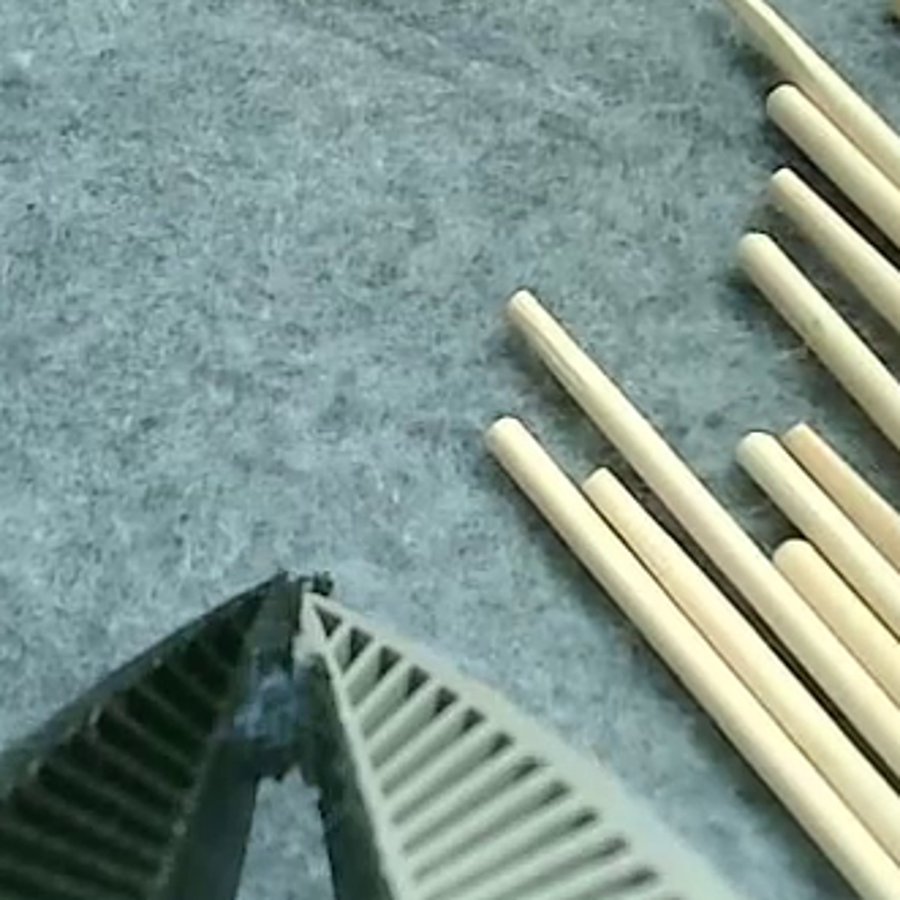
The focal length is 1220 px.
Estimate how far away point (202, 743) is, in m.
0.11
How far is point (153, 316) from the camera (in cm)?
18.3
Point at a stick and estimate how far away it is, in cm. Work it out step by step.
Location: (882, 846)
Edge pixels: (769, 787), (837, 728)
Size in pixels = sqrt((837 - 769)^2 + (787 - 728)^2) = 90 px
Physical size ≈ 1.1 cm
Distance from the camera = focal length * physical size / size in pixels = 1220 * 1.1 / 90 = 14.9 cm
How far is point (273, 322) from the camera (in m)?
0.18
